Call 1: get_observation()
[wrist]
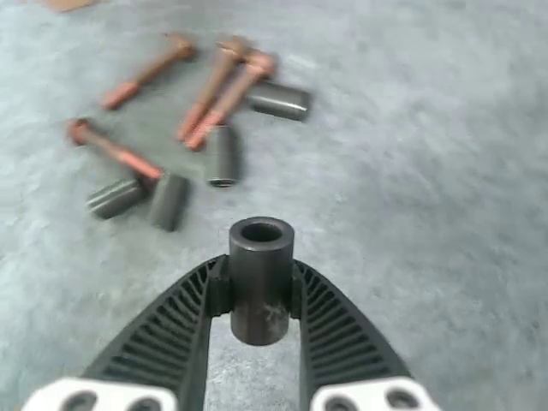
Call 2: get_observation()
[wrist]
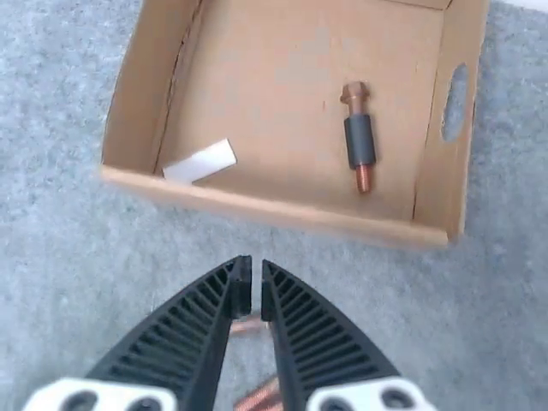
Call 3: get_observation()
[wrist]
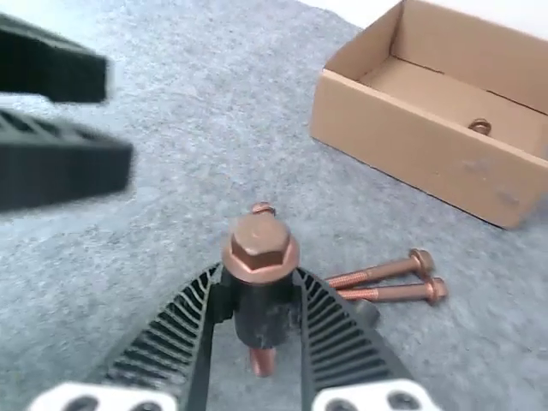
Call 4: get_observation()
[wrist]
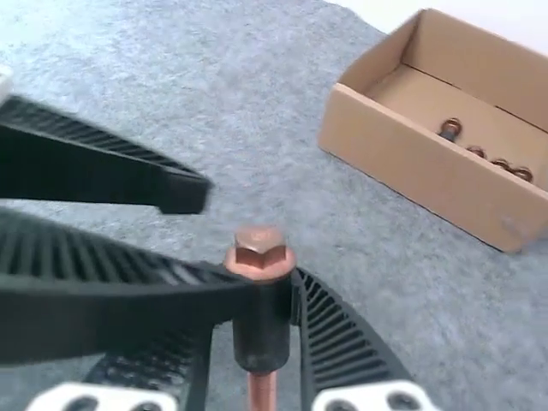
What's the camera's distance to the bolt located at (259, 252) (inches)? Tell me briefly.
Estimated at 4.3 inches.
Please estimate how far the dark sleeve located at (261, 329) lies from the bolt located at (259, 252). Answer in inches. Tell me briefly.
Around 1.1 inches.
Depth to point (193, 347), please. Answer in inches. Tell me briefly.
It's roughly 3.6 inches from the lens.
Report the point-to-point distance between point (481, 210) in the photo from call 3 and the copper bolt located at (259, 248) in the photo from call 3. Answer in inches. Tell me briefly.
Around 10.0 inches.
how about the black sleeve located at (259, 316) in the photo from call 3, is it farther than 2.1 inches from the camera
Yes.
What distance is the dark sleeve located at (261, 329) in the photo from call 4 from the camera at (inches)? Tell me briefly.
4.8 inches, roughly.
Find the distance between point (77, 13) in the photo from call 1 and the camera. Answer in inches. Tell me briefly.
The depth is 11.3 inches.
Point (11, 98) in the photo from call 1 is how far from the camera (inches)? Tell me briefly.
About 11.3 inches.
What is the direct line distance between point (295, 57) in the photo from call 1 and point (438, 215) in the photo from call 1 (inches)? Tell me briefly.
~5.1 inches
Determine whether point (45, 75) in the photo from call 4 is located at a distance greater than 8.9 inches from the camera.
Yes.
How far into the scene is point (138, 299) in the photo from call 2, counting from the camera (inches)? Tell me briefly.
About 10.1 inches from the camera.
